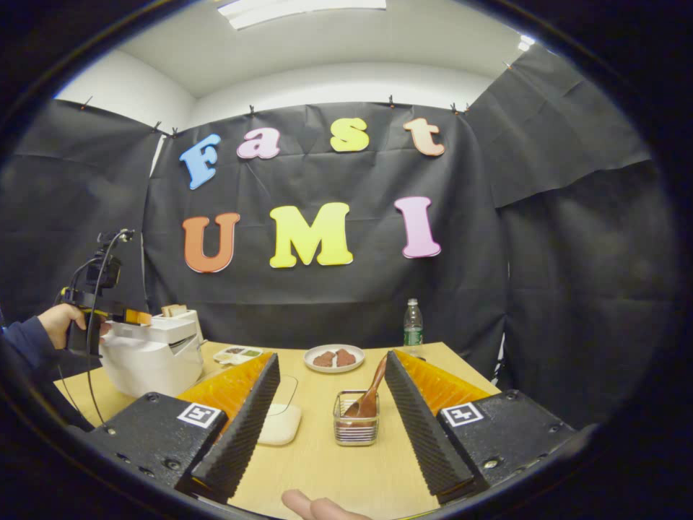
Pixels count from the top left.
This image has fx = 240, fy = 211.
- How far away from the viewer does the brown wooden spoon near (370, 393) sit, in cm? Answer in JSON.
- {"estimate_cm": 35.0}
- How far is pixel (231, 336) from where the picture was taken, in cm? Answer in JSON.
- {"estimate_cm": 89.2}
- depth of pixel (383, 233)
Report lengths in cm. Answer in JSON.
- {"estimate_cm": 97.9}
